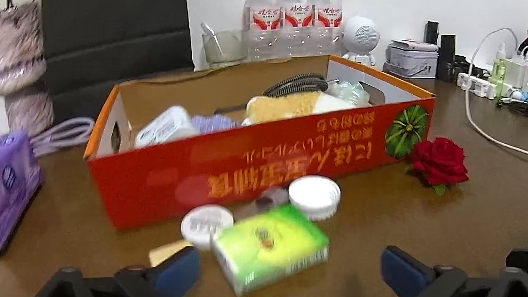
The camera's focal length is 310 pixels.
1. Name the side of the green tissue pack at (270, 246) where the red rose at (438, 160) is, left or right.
right
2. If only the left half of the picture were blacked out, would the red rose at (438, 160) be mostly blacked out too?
no
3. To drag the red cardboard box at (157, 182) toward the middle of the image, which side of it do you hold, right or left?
right
